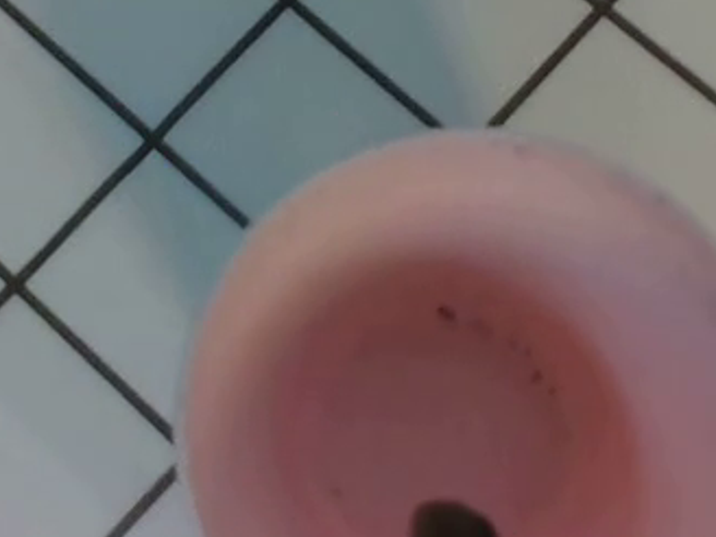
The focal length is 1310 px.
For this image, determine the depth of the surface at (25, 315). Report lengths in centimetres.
28.6 cm
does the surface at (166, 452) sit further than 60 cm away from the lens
No
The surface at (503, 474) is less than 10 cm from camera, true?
No
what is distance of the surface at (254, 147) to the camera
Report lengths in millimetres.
292 mm
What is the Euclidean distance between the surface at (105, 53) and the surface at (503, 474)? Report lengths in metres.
0.127 m
